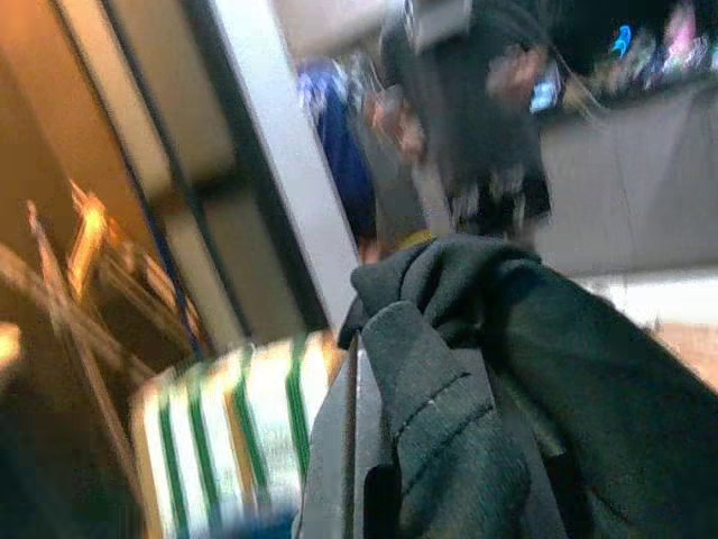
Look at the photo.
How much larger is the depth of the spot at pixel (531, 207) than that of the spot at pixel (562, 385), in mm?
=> 995
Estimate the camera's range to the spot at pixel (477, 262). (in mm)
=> 90
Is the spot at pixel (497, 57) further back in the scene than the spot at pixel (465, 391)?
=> Yep.
